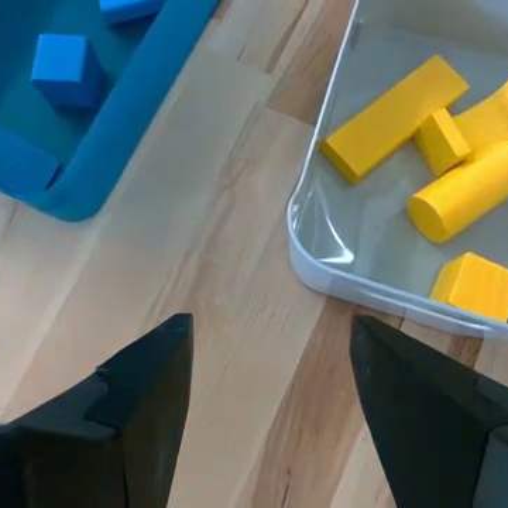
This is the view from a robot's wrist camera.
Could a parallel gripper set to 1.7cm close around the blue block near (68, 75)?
No
